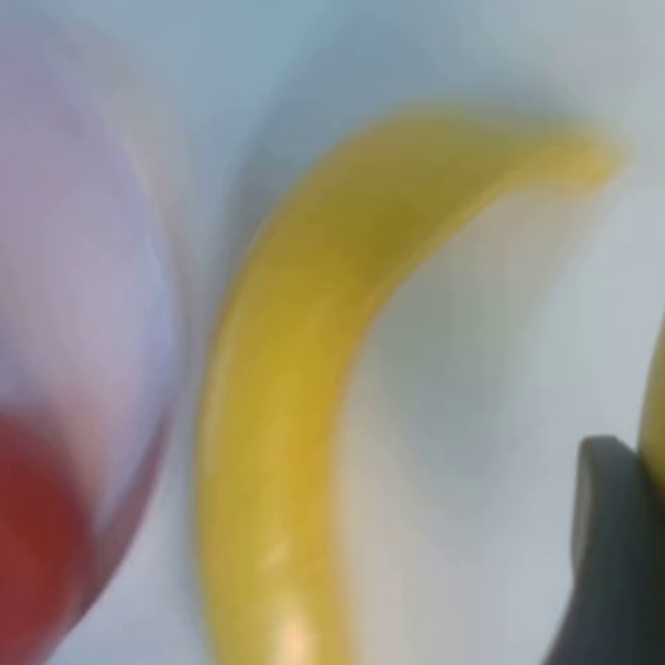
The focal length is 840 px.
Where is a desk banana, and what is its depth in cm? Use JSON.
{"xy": [298, 414], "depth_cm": 19.9}
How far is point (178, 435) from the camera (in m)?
0.233
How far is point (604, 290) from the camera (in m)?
0.219
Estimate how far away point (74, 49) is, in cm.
23.2
